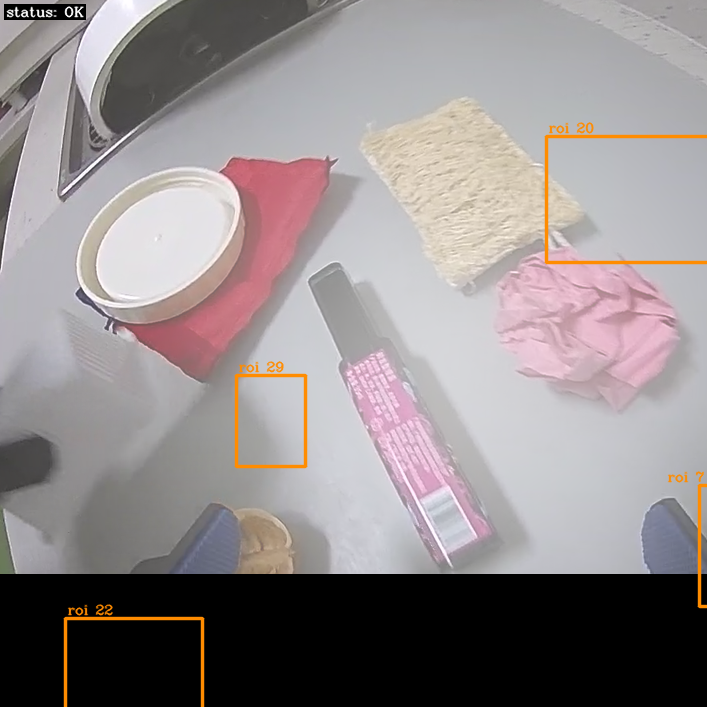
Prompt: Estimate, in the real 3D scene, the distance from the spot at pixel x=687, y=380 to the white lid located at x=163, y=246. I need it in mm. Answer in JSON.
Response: {"estimate_mm": 249}

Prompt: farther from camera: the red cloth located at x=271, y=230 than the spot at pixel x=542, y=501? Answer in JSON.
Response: {"estimate": true}

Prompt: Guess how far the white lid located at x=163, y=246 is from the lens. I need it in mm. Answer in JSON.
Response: {"estimate_mm": 246}

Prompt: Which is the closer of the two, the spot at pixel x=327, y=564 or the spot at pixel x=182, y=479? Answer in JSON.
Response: {"estimate": "spot at pixel x=327, y=564"}

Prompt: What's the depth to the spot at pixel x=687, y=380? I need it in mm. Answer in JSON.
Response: {"estimate_mm": 147}

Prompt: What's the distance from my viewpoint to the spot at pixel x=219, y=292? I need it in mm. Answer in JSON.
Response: {"estimate_mm": 235}

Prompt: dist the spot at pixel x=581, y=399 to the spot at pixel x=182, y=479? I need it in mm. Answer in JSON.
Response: {"estimate_mm": 170}

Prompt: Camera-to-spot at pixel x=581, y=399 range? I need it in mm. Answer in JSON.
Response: {"estimate_mm": 158}

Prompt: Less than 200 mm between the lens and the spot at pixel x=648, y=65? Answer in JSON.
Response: {"estimate": false}

